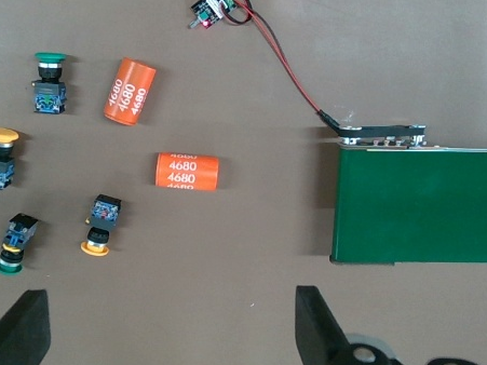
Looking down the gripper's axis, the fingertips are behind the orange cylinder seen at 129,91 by 15 inches.
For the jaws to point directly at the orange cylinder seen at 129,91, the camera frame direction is up.
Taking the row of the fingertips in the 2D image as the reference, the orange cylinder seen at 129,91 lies above it.
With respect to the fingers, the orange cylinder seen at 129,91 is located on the left.
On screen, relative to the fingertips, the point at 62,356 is lower.
